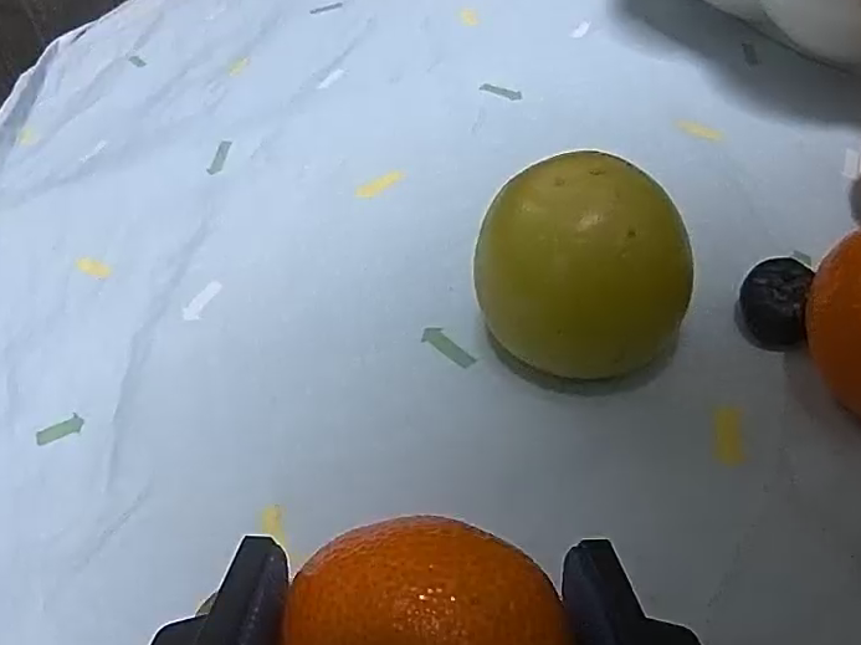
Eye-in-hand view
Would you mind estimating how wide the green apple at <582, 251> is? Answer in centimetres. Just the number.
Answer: 4.5
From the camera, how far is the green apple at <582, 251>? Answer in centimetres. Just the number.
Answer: 14.4
